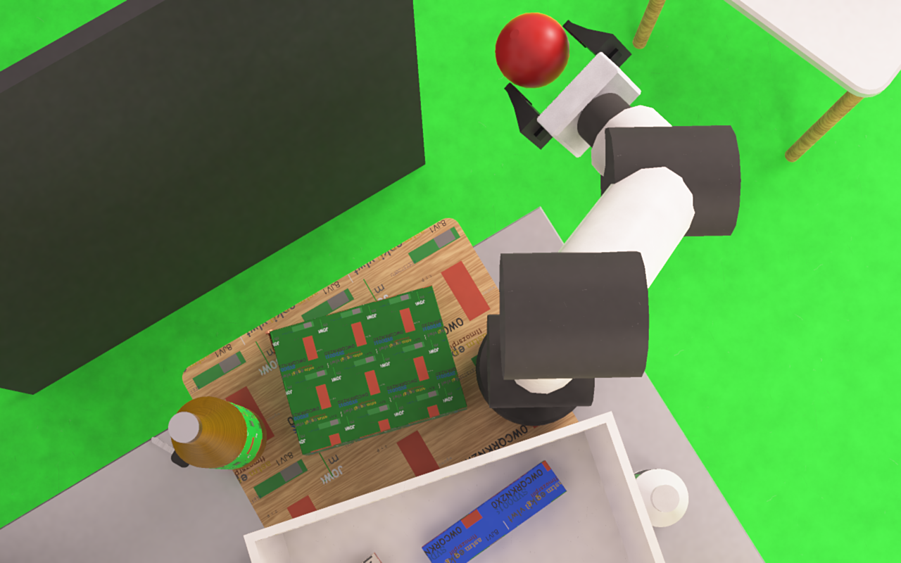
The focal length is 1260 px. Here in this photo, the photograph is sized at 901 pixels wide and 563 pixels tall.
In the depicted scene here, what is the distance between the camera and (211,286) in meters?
2.438

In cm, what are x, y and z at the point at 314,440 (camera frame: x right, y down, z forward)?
(-15.8, 18.5, 146.3)

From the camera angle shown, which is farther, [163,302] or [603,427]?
[163,302]

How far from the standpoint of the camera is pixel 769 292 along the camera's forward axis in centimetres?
246.7

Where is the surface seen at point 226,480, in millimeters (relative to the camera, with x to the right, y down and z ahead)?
(-270, 239, 1515)

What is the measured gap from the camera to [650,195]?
111.0cm

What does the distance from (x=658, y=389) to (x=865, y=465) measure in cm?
41.9

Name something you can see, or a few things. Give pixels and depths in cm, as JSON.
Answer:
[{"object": "bottle", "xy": [662, 496], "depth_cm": 138.2}]

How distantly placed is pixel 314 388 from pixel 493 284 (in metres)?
0.258

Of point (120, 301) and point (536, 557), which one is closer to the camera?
point (536, 557)

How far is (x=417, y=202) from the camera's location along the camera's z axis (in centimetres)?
249.6

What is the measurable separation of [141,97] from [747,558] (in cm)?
89.6

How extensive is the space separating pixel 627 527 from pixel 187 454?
1.617ft

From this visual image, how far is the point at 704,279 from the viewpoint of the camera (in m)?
2.472

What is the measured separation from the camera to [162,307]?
238.3cm

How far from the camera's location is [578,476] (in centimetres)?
151.3

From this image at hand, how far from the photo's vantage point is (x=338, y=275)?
2.472m

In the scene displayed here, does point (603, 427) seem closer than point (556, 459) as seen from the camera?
Yes
